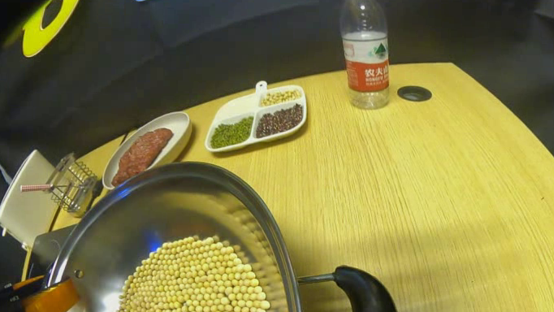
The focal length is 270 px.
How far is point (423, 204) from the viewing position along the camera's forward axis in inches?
8.58

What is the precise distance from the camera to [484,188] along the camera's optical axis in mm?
205

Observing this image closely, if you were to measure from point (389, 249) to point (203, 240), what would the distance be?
165mm

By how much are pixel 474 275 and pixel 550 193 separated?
6.21 inches

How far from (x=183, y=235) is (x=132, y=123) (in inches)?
21.97

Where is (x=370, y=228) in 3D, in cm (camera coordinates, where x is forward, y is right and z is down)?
(21.9, 8.6, 7.5)

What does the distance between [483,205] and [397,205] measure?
92 millimetres

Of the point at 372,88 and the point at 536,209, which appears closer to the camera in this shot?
the point at 536,209

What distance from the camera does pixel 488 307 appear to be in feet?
0.394

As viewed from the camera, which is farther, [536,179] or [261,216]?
[536,179]

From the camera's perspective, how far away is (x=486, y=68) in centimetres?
38.2

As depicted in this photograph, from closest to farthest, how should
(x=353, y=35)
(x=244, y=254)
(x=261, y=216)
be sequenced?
(x=261, y=216)
(x=244, y=254)
(x=353, y=35)

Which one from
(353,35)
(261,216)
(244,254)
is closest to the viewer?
(261,216)

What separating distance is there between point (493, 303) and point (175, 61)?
65.7 cm

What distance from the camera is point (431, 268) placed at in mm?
168

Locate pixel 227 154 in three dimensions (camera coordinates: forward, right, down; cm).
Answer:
(38.0, -7.3, -0.4)

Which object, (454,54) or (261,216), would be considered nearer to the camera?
(261,216)

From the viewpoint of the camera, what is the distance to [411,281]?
0.166m

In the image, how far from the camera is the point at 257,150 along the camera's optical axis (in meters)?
0.365

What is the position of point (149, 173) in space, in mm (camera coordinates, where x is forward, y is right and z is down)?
(209, -112, 11)

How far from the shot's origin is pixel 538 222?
5.93 inches

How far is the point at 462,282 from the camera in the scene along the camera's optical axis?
14.7cm

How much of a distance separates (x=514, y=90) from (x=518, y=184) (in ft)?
1.230
